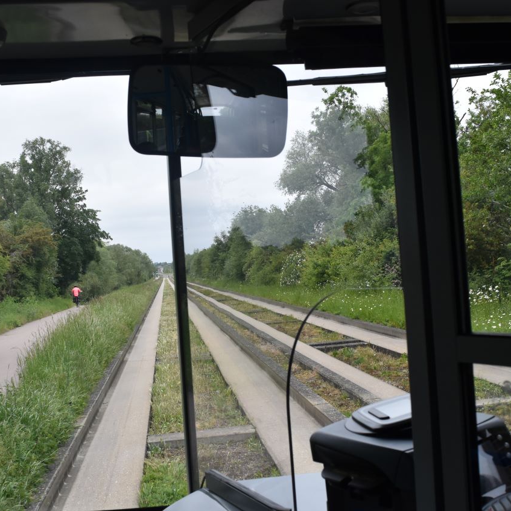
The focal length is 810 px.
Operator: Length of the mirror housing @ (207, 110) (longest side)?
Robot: 0.30 m
